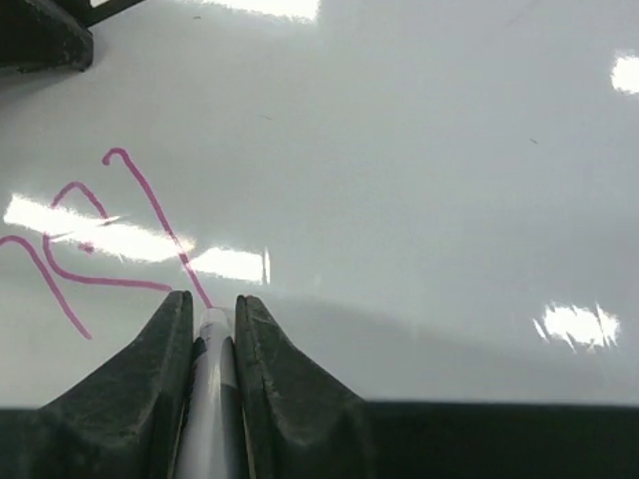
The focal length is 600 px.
Camera-to-surface at (214, 33) range?
[1] 19.2 cm
[2] 3.1 cm
[3] 5.7 cm
[4] 10.4 cm
[1] 19.2 cm
Camera distance of the surface at (495, 320)?
[1] 17.5 cm
[2] 10.7 cm
[1] 17.5 cm
Find the distance between the surface at (551, 175) and the surface at (214, 33).
[1] 11.2 cm
[2] 16.8 cm
[1] 11.2 cm
How far back from the lens is the surface at (368, 163)?
[1] 18.7 cm
[2] 9.0 cm
[1] 18.7 cm
How far away from the viewer does the surface at (309, 342) sit?
[1] 28.5 cm
[2] 11.0 cm
[3] 6.8 cm
[4] 17.7 cm
[4] 17.7 cm
What's the as-the-crow-flies distance from the surface at (271, 141) to the surface at (368, 163)?
[1] 3.1 cm
[2] 1.6 cm
[1] 3.1 cm
How far back from the lens is the surface at (551, 175)?
[1] 18.1 cm
[2] 32.5 cm
[1] 18.1 cm
